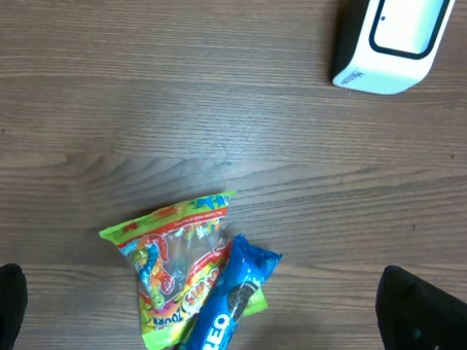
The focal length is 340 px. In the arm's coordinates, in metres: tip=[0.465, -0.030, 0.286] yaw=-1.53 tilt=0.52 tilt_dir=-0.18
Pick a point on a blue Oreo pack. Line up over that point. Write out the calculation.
Blue Oreo pack: pixel (253, 261)
Going straight down, the gripper lands at: (164, 209)
Gap right in the picture ≈ 0.091 m
Gap up in the picture ≈ -0.052 m
Picture right, in the arm's axes = (cos(yaw), sin(yaw)) = (cos(-1.53), sin(-1.53)) = (0.041, -0.999)
Picture up, in the arm's axes = (-sin(yaw), cos(yaw)) = (0.999, 0.041)
Move = gap right × picture right + gap up × picture up = 0.091 × (0.041, -0.999) + (-0.052) × (0.999, 0.041) = (-0.048, -0.093) m
Goal = tip + move = (0.465, -0.030) + (-0.048, -0.093) = (0.417, -0.123) m
Distance to move = √((-0.048)² + (-0.093)²) = 0.105 m
Lined up to begin with (within 0.02 m)? 0.105 ≥ 0.02, so no
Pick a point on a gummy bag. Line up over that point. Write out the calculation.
Gummy bag: pixel (173, 242)
Going straight down, the gripper lands at: (164, 209)
Gap right in the picture ≈ 0.008 m
Gap up in the picture ≈ -0.030 m
Picture right, in the arm's axes = (cos(yaw), sin(yaw)) = (cos(-1.53), sin(-1.53)) = (0.041, -0.999)
Picture up, in the arm's axes = (-sin(yaw), cos(yaw)) = (0.999, 0.041)
Move = gap right × picture right + gap up × picture up = 0.008 × (0.041, -0.999) + (-0.030) × (0.999, 0.041) = (-0.030, -0.009) m
Goal = tip + move = (0.465, -0.030) + (-0.030, -0.009) = (0.435, -0.039) m
Distance to move = √((-0.030)² + (-0.009)²) = 0.031 m
Lined up to begin with (within 0.02 m)? 0.031 ≥ 0.02, so no
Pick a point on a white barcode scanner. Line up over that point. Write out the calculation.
White barcode scanner: pixel (399, 8)
Going straight down, the gripper lands at: (164, 209)
Gap right in the picture ≈ 0.234 m
Gap up in the picture ≈ 0.209 m
Picture right, in the arm's axes = (cos(yaw), sin(yaw)) = (cos(-1.53), sin(-1.53)) = (0.041, -0.999)
Picture up, in the arm's axes = (-sin(yaw), cos(yaw)) = (0.999, 0.041)
Move = gap right × picture right + gap up × picture up = 0.234 × (0.041, -0.999) + 0.209 × (0.999, 0.041) = (0.218, -0.225) m
Goal = tip + move = (0.465, -0.030) + (0.218, -0.225) = (0.683, -0.255) m
Distance to move = √(0.218² + (-0.225)²) = 0.313 m
Lined up to begin with (within 0.02 m)? 0.313 ≥ 0.02, so no
